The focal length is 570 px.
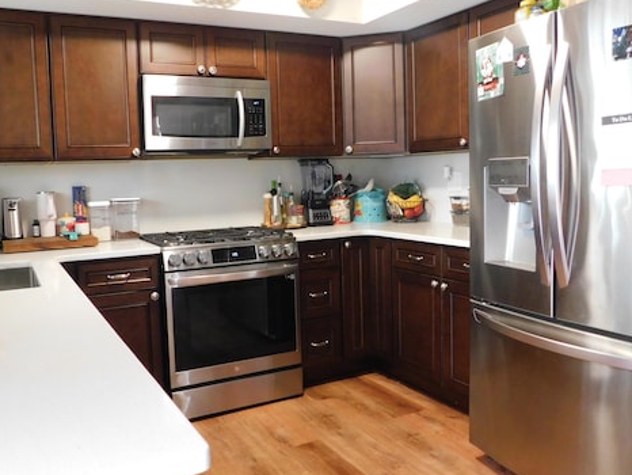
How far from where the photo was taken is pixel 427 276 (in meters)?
2.99

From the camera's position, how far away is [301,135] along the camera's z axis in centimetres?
344

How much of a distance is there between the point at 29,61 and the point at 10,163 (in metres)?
0.55

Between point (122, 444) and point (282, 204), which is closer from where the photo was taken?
point (122, 444)

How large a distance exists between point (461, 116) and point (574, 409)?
64.2 inches

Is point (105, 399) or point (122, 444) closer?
point (122, 444)

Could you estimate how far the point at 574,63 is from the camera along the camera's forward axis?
1.86 m

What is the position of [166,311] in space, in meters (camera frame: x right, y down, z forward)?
(-0.75, 0.37, 2.81)

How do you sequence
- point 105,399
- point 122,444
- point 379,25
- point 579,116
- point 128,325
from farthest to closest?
point 379,25
point 128,325
point 579,116
point 105,399
point 122,444

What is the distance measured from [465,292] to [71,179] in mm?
2218

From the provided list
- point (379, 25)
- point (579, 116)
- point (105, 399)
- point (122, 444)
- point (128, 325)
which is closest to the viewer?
point (122, 444)

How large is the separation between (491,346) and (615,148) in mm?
925

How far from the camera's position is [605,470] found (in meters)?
1.90

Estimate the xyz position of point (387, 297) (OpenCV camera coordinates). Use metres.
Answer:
(0.41, 0.35, 3.32)

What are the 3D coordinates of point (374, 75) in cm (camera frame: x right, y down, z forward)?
(36, -100, 349)

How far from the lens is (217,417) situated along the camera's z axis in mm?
2928

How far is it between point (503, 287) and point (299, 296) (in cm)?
124

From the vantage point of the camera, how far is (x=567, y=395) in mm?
2007

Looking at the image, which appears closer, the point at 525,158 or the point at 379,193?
the point at 525,158

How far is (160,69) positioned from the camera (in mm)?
3004

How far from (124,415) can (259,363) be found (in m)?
2.27

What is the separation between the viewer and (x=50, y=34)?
2.75 meters

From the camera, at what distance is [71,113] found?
284 centimetres
